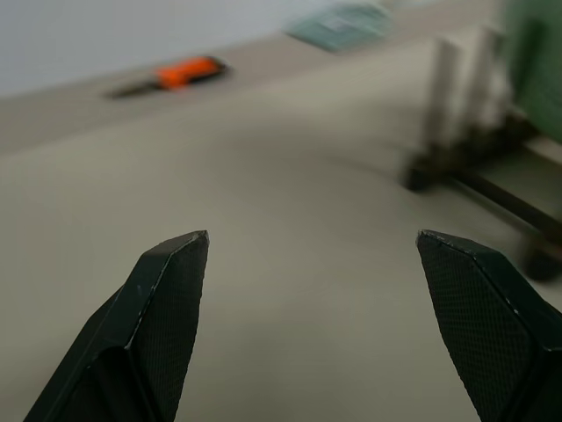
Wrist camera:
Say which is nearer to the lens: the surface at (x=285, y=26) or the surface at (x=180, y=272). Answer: The surface at (x=180, y=272) is closer.
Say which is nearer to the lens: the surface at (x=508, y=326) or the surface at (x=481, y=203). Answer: The surface at (x=508, y=326) is closer.
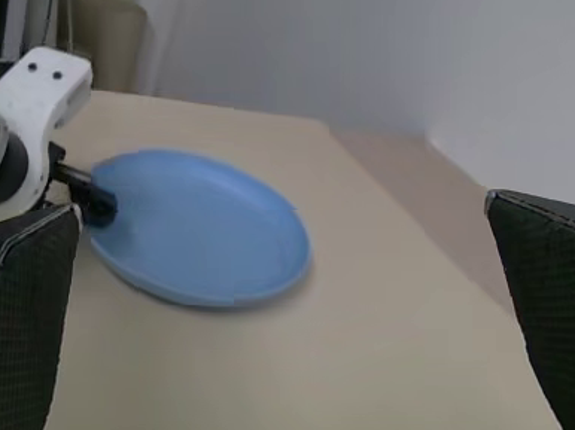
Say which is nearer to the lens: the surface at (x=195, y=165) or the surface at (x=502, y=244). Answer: The surface at (x=502, y=244) is closer.
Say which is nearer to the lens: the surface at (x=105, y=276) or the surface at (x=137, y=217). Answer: The surface at (x=105, y=276) is closer.
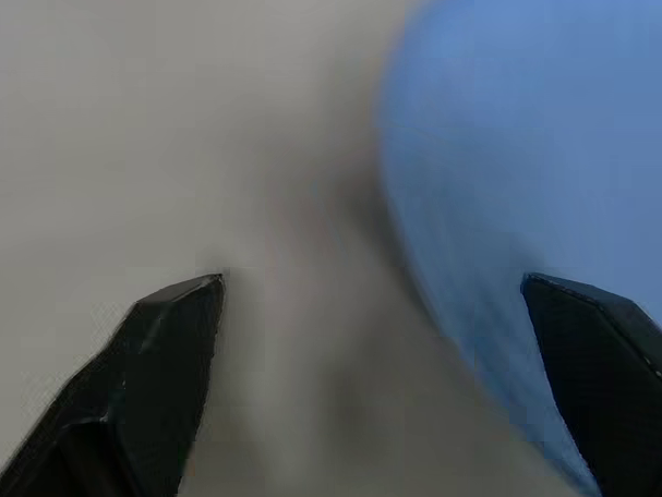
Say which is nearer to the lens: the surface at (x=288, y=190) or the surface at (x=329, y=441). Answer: The surface at (x=329, y=441) is closer.
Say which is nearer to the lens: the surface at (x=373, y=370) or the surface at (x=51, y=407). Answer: The surface at (x=51, y=407) is closer.
